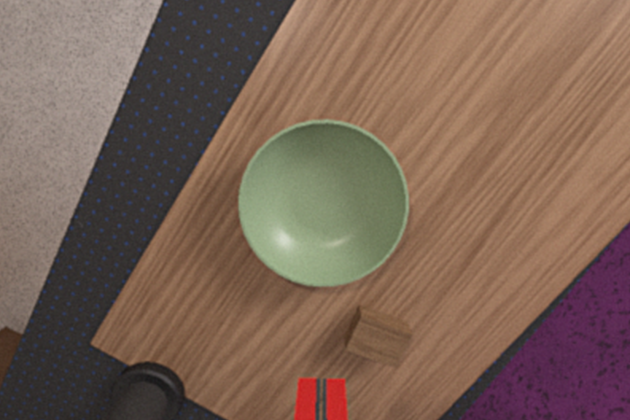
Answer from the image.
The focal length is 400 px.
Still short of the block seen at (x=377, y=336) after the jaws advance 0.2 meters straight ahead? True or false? true
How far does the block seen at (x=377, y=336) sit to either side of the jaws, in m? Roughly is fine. right 0.06 meters
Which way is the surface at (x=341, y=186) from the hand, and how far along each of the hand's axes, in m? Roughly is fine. right 0.02 meters / up 0.02 meters / forward 0.31 meters
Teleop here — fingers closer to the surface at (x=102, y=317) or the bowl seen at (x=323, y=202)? the bowl seen at (x=323, y=202)
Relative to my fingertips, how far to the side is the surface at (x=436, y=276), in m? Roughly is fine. right 0.13 meters
